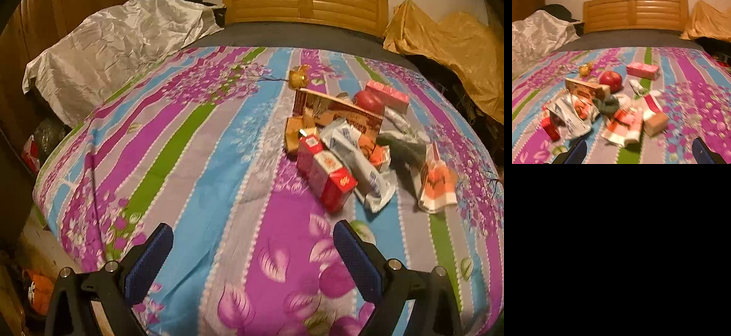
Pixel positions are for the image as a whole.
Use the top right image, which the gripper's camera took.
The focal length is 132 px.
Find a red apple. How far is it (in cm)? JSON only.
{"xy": [611, 80], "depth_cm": 40.9}
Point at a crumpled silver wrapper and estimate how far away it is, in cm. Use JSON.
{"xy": [569, 114], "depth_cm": 28.3}
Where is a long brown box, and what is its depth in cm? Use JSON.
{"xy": [587, 89], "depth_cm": 35.2}
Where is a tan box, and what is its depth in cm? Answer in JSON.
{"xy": [655, 125], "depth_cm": 27.2}
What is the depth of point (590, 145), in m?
0.26
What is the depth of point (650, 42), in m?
1.04
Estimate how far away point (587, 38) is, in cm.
132.8
